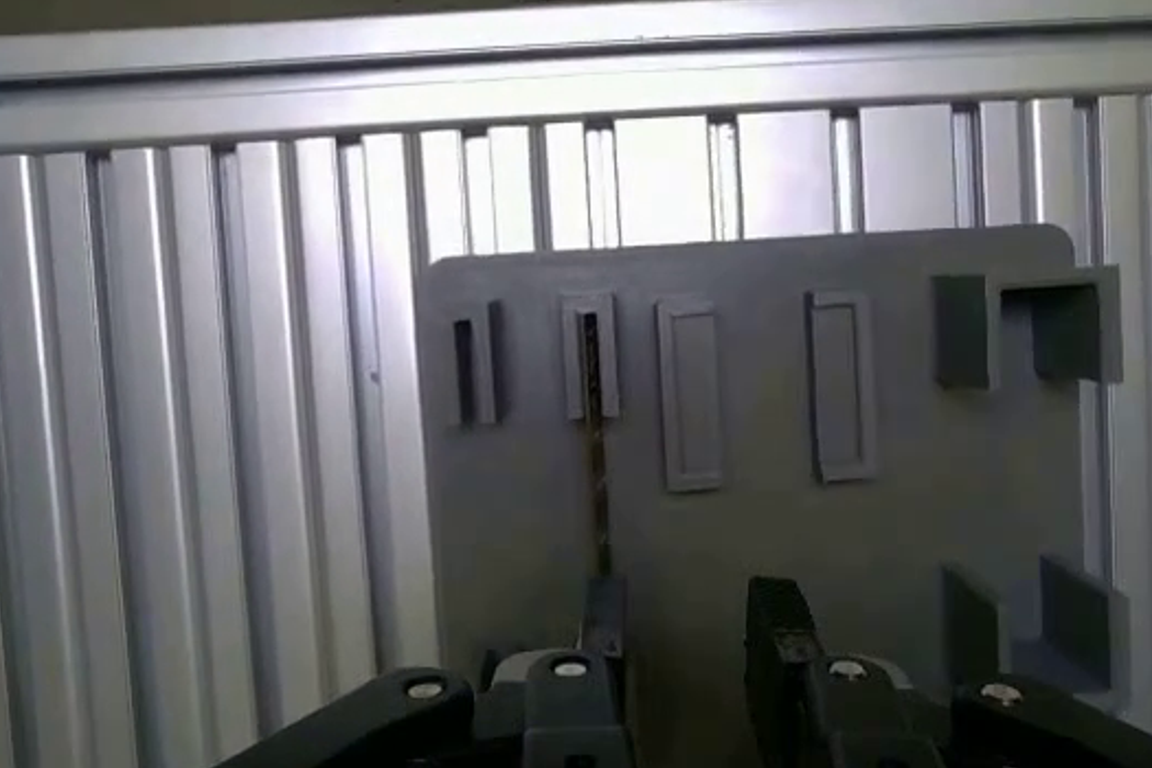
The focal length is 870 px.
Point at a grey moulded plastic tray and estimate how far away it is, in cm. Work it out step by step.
Pixel: (843, 415)
Edges: (436, 556), (1080, 517)
Size in the image = √((1080 - 436)² + (556 - 517)²) = 645 px
True size ≈ 20.6 cm
Distance from the camera = focal length · true size / size in the image = 870 · 20.6 / 645 = 27.8 cm
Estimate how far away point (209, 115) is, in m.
0.271
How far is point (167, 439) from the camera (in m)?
0.276
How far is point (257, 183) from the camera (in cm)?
27.3
